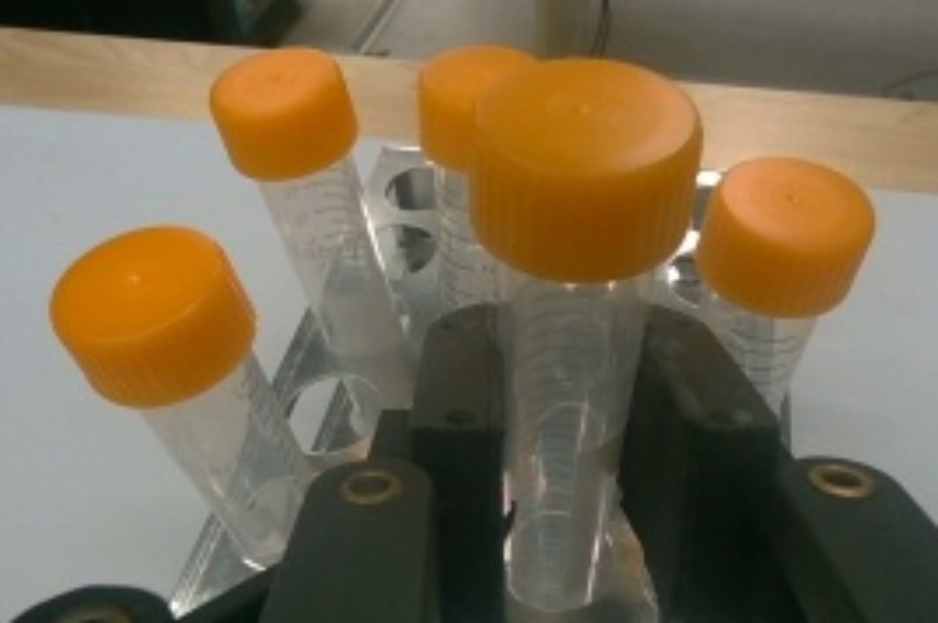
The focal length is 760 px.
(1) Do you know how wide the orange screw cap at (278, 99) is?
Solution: 2.0 centimeters
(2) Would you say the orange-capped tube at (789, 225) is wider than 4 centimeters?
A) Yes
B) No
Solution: B
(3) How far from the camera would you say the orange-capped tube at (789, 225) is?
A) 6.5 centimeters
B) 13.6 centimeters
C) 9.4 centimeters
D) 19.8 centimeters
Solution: C
